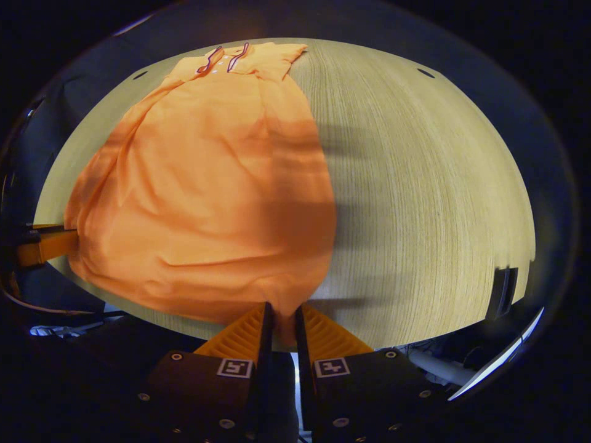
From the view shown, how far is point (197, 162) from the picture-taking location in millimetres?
152

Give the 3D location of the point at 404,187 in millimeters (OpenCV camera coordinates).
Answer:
(101, -36, 160)

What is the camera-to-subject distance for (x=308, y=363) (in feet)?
0.226

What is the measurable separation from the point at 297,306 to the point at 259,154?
14.1cm

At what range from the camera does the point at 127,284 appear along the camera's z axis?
0.410 ft

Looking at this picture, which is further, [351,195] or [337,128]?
[337,128]

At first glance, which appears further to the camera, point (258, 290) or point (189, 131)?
point (189, 131)

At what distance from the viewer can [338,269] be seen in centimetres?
14.0

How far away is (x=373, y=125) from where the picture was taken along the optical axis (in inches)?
7.14

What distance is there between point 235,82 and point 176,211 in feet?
0.695

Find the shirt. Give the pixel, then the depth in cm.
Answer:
(204,184), 14.8 cm

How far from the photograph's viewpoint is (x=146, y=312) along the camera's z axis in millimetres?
132

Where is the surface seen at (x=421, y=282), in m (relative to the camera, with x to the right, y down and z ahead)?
(0.110, 0.057, 0.138)

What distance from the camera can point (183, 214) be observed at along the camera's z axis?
0.140 m

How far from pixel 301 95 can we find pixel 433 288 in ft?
0.869

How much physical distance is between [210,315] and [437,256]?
0.202 metres

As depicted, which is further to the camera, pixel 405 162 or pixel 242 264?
pixel 405 162

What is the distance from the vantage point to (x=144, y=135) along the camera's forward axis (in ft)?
0.523
